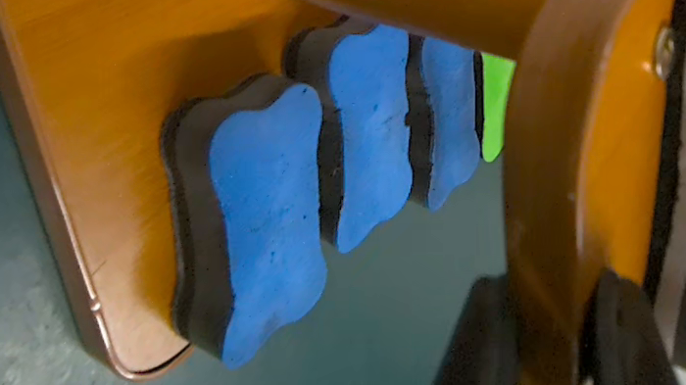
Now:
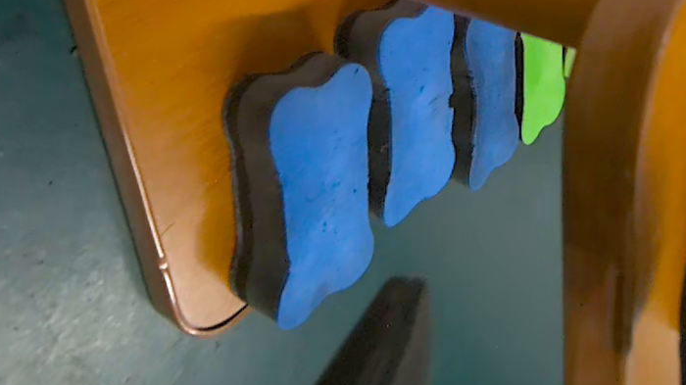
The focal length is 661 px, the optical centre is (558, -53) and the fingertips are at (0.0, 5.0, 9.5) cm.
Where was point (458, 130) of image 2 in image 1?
[415, 150]
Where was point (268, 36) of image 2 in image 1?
[208, 58]
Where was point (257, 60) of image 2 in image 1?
[197, 83]
